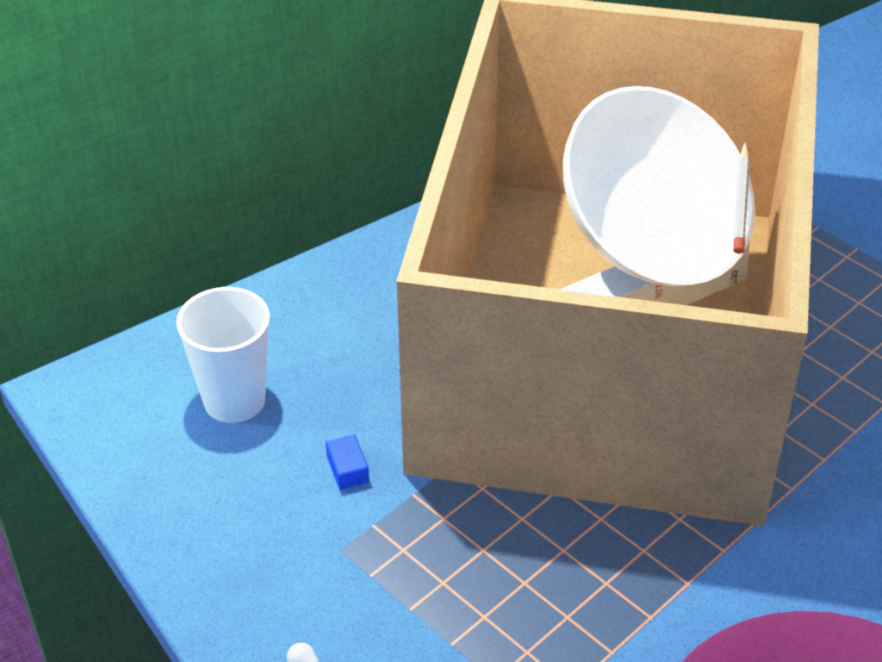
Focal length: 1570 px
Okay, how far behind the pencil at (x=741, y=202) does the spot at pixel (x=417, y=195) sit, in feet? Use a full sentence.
The depth of the spot at pixel (x=417, y=195) exceeds that of the pencil at (x=741, y=202) by 1.4ft.
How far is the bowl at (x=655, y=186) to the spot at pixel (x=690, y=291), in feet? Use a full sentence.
As the crow flies, the bowl at (x=655, y=186) to the spot at pixel (x=690, y=291) is 0.3ft.
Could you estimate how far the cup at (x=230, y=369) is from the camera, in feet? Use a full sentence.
The range from the camera to the cup at (x=230, y=369) is 4.3ft.
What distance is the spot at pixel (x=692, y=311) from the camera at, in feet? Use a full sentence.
The spot at pixel (x=692, y=311) appears at a camera distance of 3.7ft.
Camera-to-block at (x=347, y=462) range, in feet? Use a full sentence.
In this image, the depth of the block at (x=347, y=462) is roughly 4.3ft.
